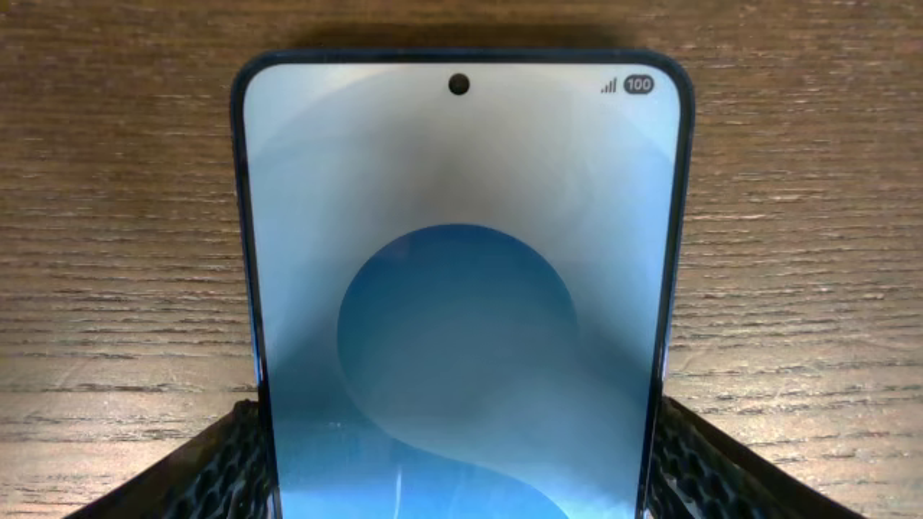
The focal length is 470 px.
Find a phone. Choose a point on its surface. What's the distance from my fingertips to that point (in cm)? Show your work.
Where the fingertips would meet: at (457, 426), depth ≈ 9.5 cm
Phone: at (463, 175), depth ≈ 7.7 cm
Forward = object depth - fingertip depth = 7.7 - 9.5 = -1.8 cm
Right of the fingertips ≈ 0.1 cm
Down from the fingertips ≈ -4.8 cm
Distance = sqrt(forward^2 + right^2 + down^2) = sqrt((-1.8)^2 + 0.1^2 + (-4.8)^2) = 5.1 cm
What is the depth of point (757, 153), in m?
0.085
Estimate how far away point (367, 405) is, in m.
0.087
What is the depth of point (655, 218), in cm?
7.9
